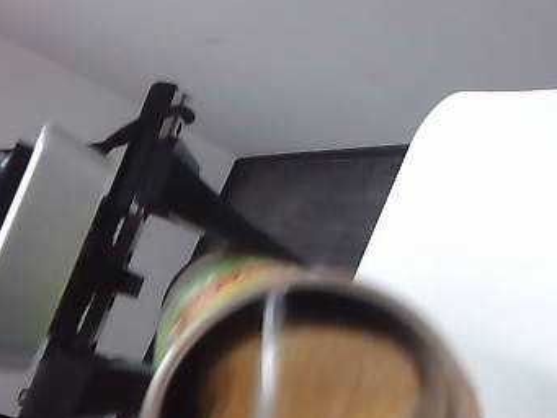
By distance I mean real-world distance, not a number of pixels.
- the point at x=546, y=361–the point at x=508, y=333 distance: 4.1 centimeters.
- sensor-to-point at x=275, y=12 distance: 140.7 centimeters.
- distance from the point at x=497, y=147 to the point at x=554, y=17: 60.5 centimeters.
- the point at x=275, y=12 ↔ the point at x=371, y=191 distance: 70.0 centimeters.
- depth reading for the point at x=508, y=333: 44.6 centimeters.
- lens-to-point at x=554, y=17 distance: 106.2 centimeters.
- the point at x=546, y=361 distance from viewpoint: 40.7 centimeters.
